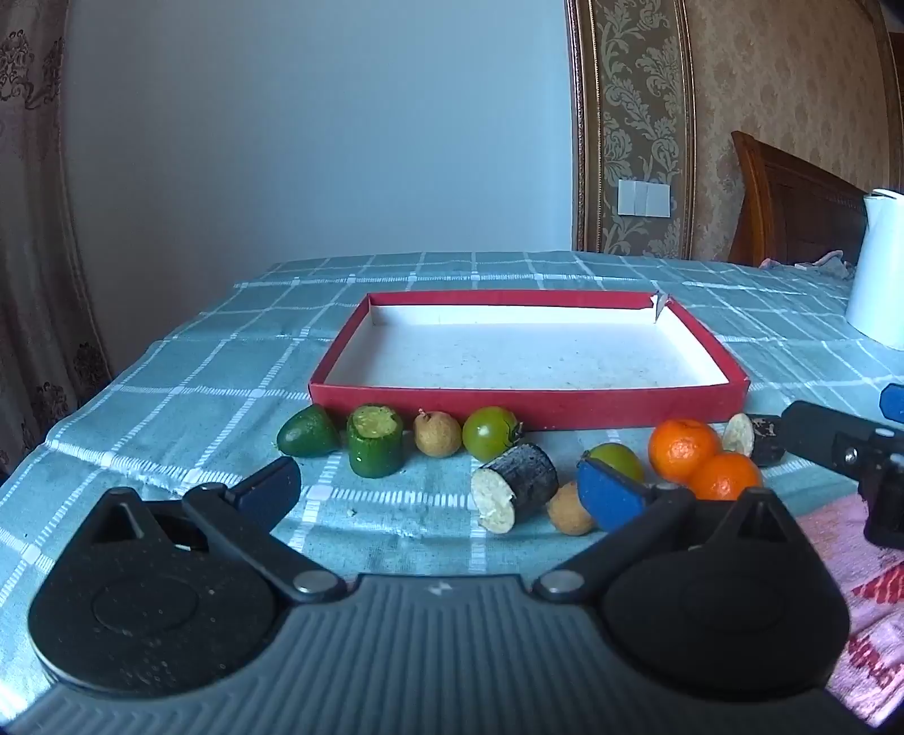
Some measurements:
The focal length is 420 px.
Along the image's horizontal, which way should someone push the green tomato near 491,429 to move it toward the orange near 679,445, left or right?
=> Right.
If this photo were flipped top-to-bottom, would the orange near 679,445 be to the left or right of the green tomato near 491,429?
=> Right.
